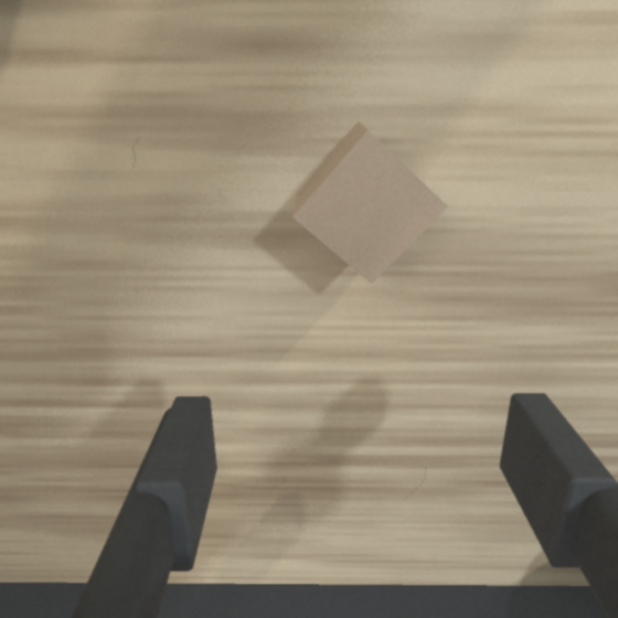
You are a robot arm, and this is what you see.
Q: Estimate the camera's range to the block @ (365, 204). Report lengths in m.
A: It's about 0.111 metres away.
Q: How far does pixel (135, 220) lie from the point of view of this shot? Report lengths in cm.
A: Roughly 13.7 centimetres from the viewpoint.
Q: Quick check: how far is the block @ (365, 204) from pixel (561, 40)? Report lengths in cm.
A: Just about 6.2 centimetres.
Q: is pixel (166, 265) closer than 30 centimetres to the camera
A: Yes.
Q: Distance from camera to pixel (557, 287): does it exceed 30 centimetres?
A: No.
